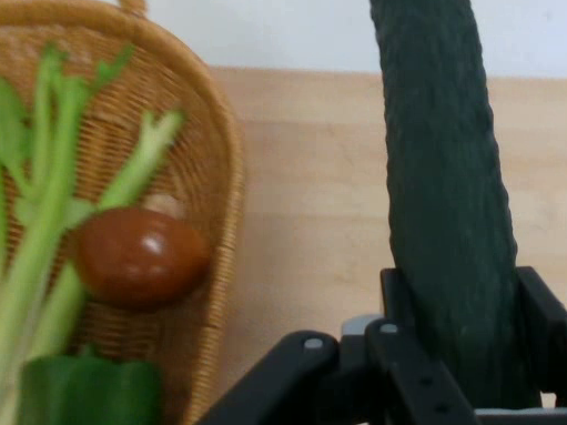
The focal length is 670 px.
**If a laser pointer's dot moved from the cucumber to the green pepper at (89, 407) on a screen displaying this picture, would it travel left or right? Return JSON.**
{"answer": "left"}

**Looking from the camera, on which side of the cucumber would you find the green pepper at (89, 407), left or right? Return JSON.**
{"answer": "left"}

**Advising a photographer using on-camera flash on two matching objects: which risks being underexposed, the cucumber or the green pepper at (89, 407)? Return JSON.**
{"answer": "the green pepper"}

